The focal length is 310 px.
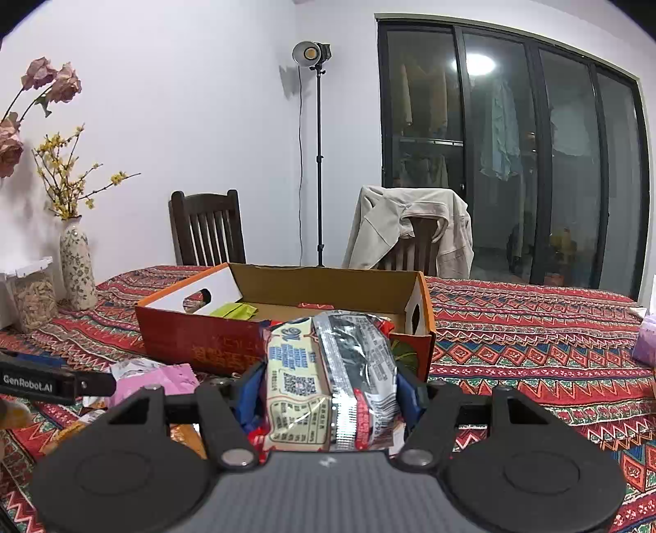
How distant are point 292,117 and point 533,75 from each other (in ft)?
5.766

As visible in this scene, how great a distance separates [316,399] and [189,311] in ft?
1.233

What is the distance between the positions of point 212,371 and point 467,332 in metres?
0.333

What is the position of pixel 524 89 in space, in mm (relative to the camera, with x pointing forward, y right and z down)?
(1464, 1396, -1479)

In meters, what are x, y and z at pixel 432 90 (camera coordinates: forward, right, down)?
(1.678, 0.720, -1.434)

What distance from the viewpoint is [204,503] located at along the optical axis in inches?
1.60

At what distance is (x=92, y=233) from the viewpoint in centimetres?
59.5

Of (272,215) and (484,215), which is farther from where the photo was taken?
(484,215)

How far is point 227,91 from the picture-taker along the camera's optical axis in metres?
1.063

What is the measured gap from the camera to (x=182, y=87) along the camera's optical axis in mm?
804

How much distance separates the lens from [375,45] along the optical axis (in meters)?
1.537

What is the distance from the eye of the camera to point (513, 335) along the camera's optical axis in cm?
37.5

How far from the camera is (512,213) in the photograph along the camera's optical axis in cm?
195.0

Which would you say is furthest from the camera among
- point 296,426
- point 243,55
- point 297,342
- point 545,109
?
point 545,109

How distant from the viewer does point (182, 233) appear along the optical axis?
91.1 centimetres

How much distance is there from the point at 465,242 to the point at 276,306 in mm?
982

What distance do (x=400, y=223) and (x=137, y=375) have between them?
47.50 inches

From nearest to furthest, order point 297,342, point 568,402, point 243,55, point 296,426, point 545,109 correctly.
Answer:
point 296,426 → point 297,342 → point 568,402 → point 243,55 → point 545,109

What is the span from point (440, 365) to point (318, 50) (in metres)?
1.900

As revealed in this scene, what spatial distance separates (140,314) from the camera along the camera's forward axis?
1.005 ft

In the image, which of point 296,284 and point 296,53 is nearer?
point 296,284

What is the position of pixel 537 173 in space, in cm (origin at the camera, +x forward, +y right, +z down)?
(159.2, 141.8, -83.8)

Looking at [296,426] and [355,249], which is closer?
[296,426]
